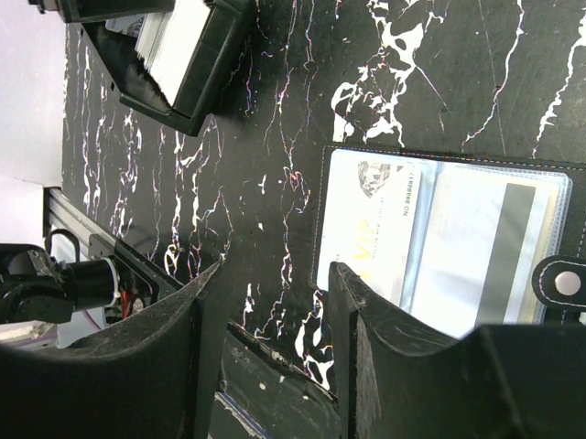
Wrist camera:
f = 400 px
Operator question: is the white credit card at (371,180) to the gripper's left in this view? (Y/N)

N

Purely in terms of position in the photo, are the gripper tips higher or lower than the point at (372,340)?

higher

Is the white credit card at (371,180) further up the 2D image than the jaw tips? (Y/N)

Y

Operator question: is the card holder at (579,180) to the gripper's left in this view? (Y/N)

N

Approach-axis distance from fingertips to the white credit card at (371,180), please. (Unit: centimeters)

9.3 cm

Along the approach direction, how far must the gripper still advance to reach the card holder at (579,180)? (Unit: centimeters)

4.5 cm

